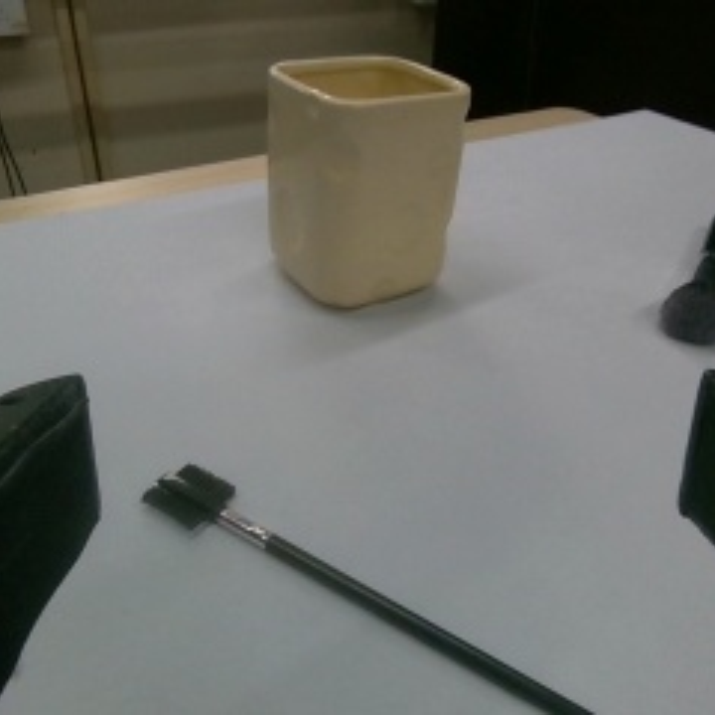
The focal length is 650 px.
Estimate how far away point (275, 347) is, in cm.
31.4
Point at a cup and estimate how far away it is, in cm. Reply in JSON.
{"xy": [364, 111], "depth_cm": 27.6}
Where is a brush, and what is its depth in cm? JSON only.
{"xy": [192, 496], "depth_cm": 23.2}
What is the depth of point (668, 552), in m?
0.23
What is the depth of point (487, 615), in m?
0.20
